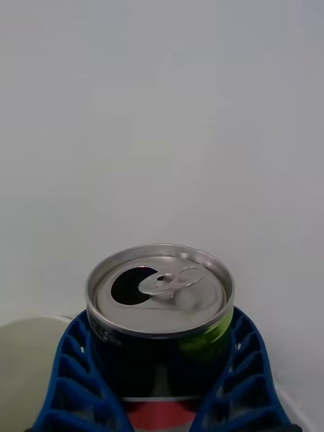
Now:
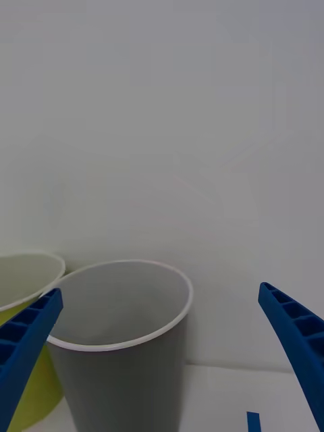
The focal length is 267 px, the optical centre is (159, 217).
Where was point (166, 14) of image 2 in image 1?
out of view
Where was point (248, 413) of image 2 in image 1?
out of view
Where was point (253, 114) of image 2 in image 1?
out of view
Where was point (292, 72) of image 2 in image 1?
out of view
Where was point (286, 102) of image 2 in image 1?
out of view
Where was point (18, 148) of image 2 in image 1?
out of view
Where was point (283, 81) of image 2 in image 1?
out of view
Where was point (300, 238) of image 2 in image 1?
out of view
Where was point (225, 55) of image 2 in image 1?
out of view
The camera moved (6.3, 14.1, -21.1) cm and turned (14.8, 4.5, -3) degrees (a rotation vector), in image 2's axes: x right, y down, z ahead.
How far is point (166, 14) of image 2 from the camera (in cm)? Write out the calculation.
Same point in image 1: out of view, so can't triangulate
Estimated depth ≈ 36.2 cm
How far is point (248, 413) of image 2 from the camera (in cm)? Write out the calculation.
Same point in image 1: out of view, so can't triangulate
Estimated depth ≈ 41.3 cm
